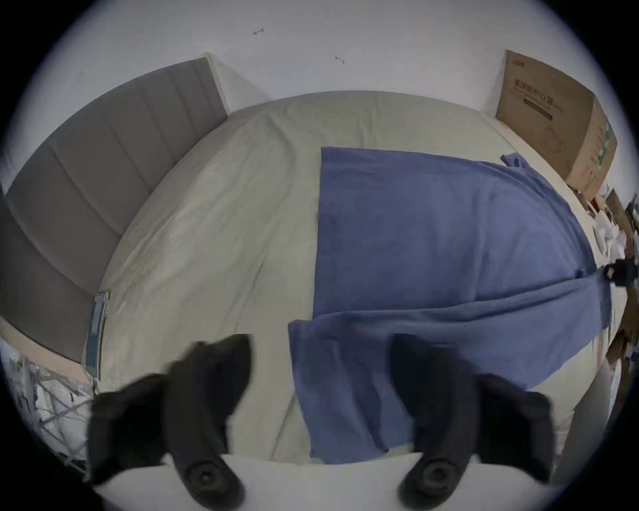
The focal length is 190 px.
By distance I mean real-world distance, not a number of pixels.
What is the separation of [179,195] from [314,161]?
28.2 cm

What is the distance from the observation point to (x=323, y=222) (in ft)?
0.698

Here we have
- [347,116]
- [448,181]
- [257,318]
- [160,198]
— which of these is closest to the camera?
[257,318]

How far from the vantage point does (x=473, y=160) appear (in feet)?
0.884

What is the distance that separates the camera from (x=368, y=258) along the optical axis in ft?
0.597

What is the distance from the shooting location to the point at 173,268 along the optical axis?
20.7cm

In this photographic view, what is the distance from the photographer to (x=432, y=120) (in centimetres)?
38.9

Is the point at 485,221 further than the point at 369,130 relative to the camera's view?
No

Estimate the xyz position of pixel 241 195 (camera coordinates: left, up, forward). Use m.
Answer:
(0.120, 0.092, 0.264)

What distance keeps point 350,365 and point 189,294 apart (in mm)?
186

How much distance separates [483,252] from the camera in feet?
0.551

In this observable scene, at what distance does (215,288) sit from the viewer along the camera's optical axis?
0.605ft

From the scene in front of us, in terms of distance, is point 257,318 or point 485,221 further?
point 485,221

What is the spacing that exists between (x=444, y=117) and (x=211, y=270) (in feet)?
2.431

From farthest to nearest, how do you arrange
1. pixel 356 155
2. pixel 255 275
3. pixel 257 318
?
pixel 356 155 > pixel 255 275 > pixel 257 318

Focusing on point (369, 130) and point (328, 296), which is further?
point (369, 130)

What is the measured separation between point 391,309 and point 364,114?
1.654 ft

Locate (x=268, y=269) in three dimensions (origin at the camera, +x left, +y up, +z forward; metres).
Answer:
(0.053, -0.014, 0.189)

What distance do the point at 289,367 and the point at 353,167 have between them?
0.271 metres

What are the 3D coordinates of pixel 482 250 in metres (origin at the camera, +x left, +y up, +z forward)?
(-0.191, 0.007, 0.169)

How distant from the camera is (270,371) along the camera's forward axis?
13.7 cm

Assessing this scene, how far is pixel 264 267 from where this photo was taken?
0.191 meters

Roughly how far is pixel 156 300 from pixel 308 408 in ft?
0.731
